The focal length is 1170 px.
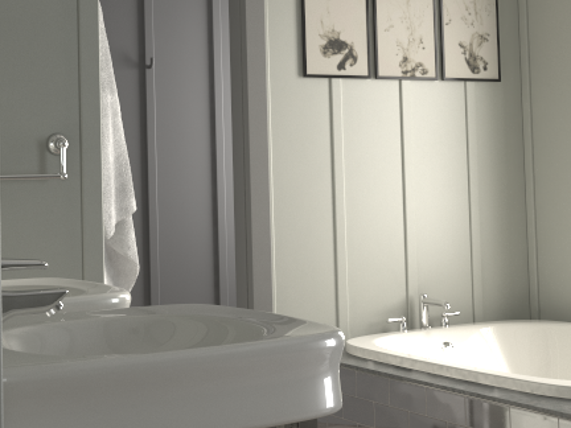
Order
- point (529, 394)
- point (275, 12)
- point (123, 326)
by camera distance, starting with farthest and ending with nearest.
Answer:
point (275, 12), point (529, 394), point (123, 326)

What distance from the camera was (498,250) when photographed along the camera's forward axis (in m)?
5.06

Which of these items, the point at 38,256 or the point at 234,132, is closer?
the point at 38,256

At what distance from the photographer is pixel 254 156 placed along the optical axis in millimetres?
4458

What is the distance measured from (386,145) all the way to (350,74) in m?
0.34

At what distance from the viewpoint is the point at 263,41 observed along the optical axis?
447 cm

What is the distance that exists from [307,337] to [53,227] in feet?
5.30

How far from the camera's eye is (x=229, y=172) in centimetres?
589

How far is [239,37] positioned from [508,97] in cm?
132

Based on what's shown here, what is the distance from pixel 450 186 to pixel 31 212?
7.66ft

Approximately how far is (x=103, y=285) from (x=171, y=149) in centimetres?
328

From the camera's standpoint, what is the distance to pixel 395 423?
3887mm

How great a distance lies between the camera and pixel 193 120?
579cm

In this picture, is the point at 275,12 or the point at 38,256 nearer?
the point at 38,256

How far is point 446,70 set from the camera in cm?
490

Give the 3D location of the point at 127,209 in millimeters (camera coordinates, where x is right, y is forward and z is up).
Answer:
(-437, 3272, 15)

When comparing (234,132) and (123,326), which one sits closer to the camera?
(123,326)

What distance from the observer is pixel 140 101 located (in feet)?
18.6

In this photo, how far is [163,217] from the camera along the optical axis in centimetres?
572

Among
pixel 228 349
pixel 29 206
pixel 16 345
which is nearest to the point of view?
pixel 228 349

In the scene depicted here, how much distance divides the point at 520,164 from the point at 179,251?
1.73 m

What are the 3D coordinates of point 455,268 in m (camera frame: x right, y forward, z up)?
(0.72, 4.95, -0.23)

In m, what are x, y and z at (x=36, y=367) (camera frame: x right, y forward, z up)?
(-0.29, 1.40, -0.18)
